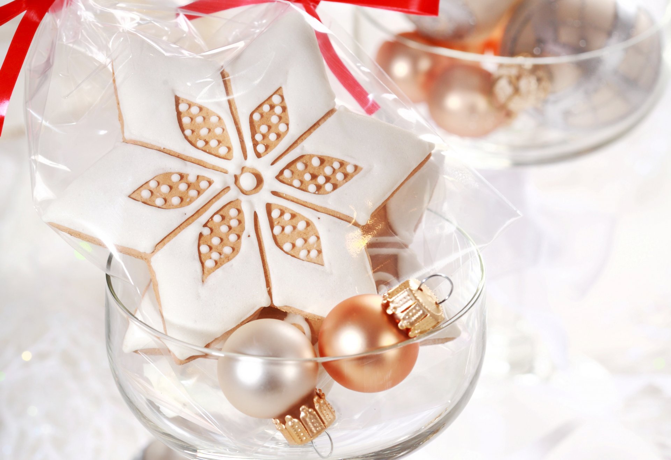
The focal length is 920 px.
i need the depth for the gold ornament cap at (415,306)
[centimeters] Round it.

22

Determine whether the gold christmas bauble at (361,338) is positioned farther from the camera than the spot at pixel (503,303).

no

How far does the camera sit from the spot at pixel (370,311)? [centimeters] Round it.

22

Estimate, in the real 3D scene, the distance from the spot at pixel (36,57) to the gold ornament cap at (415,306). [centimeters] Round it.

12

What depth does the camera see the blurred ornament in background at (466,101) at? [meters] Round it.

0.31

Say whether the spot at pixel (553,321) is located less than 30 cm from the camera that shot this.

no

